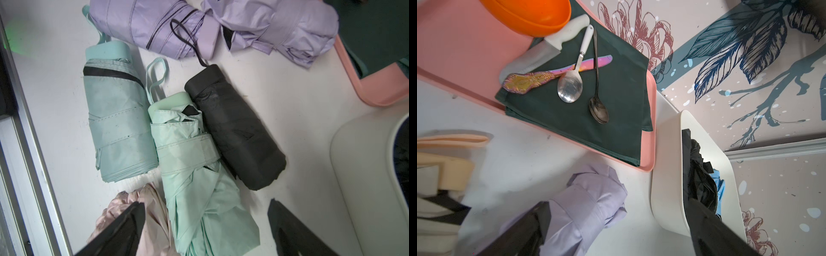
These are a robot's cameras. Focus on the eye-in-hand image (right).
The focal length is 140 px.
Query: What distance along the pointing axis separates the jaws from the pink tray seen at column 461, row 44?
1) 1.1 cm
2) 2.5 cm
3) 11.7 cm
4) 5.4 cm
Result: 3
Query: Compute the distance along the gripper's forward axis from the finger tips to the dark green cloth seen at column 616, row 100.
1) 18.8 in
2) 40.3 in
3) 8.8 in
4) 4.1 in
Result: 3
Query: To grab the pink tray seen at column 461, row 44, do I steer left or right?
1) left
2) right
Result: 1
